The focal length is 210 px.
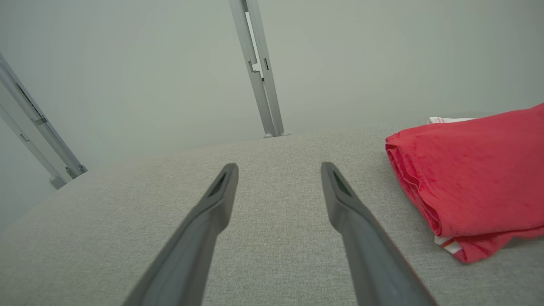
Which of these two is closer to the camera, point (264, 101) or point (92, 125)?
point (264, 101)

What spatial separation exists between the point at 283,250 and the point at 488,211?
18.8 centimetres

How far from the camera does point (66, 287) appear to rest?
0.791 feet

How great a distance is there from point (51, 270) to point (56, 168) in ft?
3.28

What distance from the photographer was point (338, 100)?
0.69 metres

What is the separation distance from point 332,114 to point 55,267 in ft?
2.43

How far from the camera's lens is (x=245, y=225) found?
257 mm

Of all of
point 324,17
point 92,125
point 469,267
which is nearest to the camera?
point 469,267

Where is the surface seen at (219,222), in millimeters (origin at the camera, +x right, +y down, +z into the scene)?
(-21, 28, 83)

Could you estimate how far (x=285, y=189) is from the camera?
0.30m

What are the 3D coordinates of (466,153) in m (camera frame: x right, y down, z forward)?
(0.205, 0.003, 0.213)

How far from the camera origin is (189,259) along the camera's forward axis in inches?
2.41

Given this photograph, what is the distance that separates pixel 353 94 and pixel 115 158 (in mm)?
1082

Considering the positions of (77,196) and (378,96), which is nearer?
(77,196)

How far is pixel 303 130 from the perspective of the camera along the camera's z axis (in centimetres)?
76.8

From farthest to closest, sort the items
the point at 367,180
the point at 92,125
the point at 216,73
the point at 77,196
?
the point at 92,125, the point at 216,73, the point at 77,196, the point at 367,180

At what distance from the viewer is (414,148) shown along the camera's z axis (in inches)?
9.44

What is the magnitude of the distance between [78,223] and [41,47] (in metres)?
0.86

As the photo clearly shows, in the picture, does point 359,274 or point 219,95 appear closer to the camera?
point 359,274

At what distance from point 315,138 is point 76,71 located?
96.5 cm

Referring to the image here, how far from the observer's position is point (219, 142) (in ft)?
2.80

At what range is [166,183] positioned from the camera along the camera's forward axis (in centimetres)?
38.4

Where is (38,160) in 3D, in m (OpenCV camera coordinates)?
(-1.037, 0.042, 0.880)
